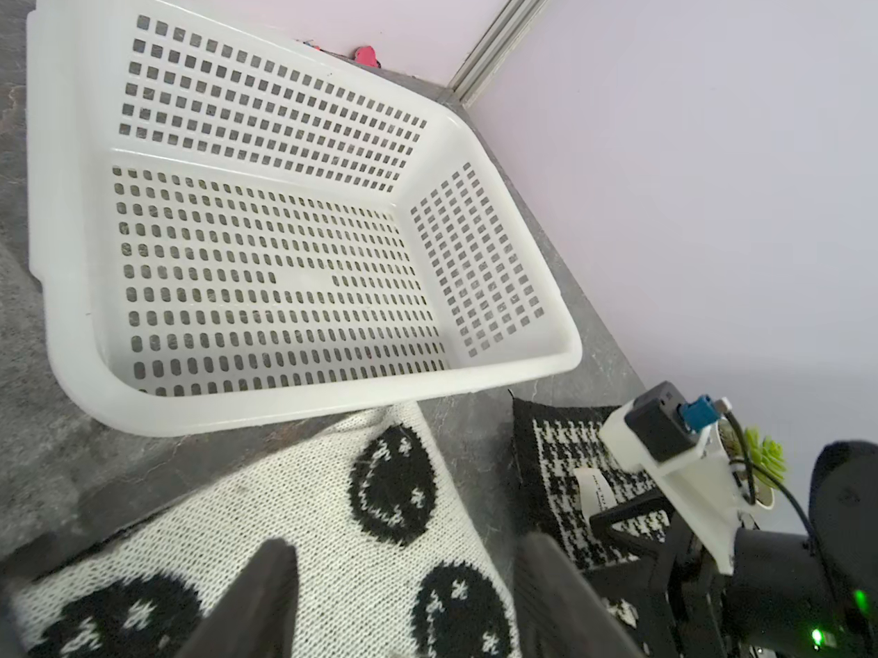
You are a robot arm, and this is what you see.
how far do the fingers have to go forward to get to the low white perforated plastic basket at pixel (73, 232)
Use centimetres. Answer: 11.1
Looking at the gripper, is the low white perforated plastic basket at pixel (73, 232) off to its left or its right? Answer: left
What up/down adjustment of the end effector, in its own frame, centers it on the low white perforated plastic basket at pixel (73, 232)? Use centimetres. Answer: up by 2.7
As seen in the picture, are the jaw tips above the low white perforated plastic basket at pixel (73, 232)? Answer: no
